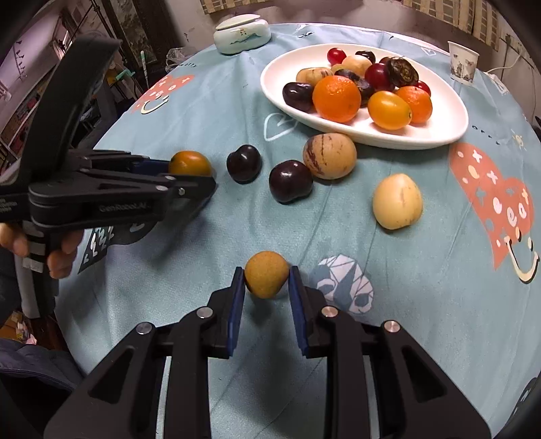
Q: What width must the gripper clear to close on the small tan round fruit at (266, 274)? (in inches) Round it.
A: Looks like 1 inch.
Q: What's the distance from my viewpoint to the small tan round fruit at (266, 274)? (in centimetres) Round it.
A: It's roughly 11 centimetres from the lens.
